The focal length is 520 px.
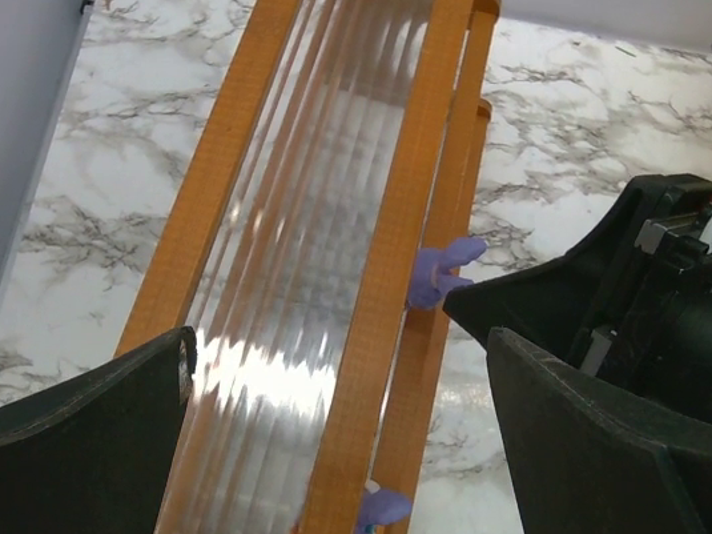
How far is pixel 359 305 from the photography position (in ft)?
0.70

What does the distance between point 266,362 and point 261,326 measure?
0.60 inches

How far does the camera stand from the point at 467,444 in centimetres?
48.6

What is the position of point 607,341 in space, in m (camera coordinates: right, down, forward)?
(0.086, 0.025, 0.175)

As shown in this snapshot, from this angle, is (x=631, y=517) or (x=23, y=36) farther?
(x=23, y=36)

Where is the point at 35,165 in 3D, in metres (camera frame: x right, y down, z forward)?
(-0.327, -0.103, 0.531)

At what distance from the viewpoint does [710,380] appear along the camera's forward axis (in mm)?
155

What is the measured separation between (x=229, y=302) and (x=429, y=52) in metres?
0.16

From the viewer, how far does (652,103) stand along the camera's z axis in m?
0.64

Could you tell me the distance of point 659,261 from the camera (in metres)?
0.15

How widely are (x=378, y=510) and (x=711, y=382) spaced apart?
140 millimetres

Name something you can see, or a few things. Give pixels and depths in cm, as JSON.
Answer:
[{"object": "shelf rail", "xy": [391, 256], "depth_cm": 22.3}]

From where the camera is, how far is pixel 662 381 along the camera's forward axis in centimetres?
16.7

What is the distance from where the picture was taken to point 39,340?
475 mm

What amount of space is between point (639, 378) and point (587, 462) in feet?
0.33

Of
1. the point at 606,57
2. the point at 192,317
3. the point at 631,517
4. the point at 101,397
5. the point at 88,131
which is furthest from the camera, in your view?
the point at 606,57

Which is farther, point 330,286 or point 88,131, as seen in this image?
point 88,131

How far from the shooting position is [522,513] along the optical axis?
11.9cm
